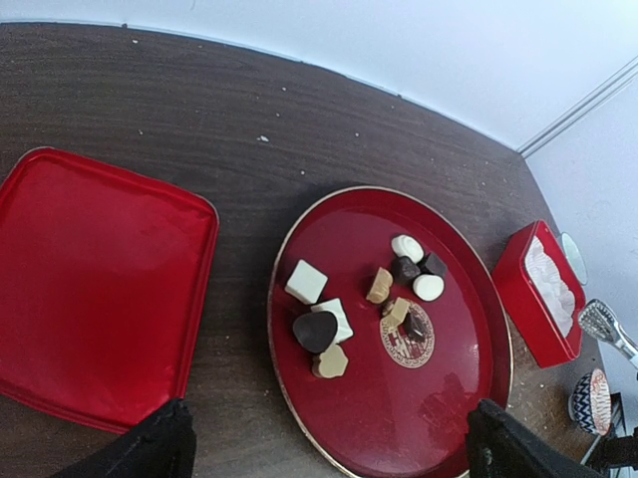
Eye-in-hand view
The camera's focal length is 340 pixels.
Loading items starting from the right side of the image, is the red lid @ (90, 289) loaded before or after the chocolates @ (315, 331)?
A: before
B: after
B
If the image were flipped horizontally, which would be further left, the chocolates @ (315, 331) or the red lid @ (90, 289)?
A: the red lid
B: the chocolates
B
